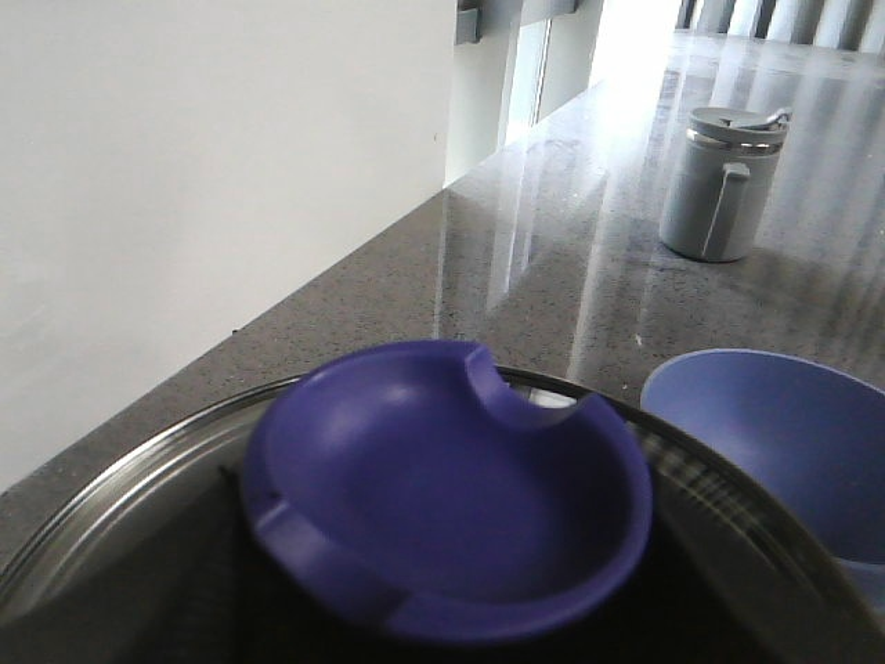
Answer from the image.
How far left/right must the TCP travel to sit in line with the light blue bowl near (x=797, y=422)? right 202 millimetres
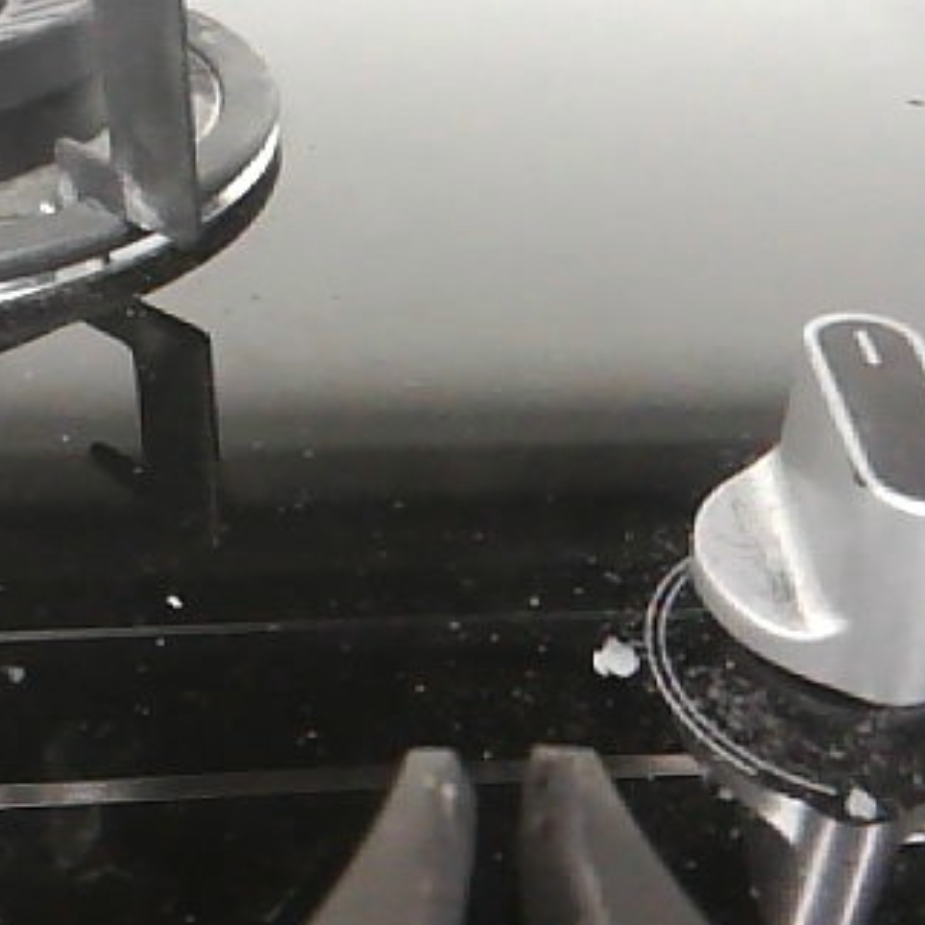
How far left/right must the TCP travel to sit in line with the knob near (x=857, y=557)? right 42 millimetres
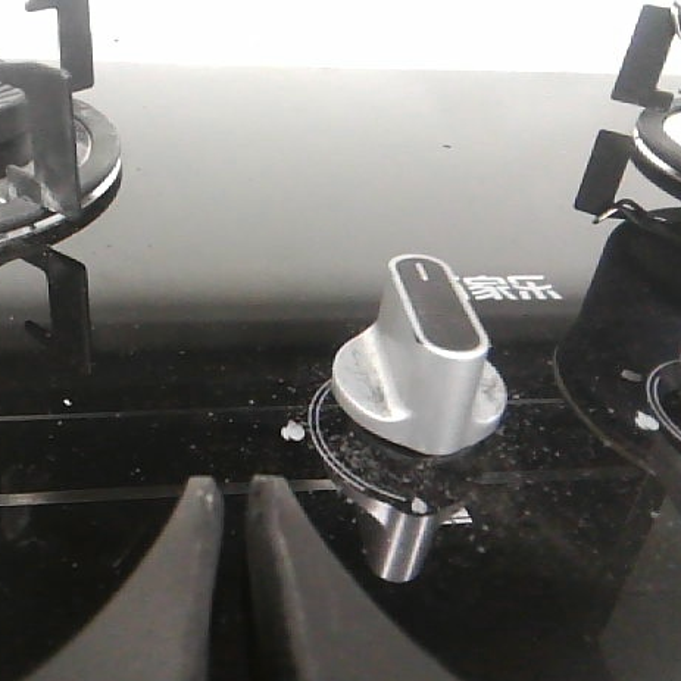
How far left/right must the TCP travel to sit in line with the knob near (x=415, y=378)? right 41 millimetres
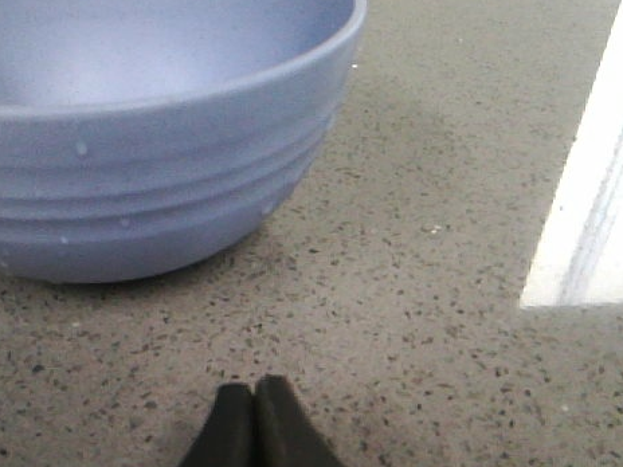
How far left/right must the TCP travel to sit in line with the light blue bowl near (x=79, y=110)? left 33 millimetres
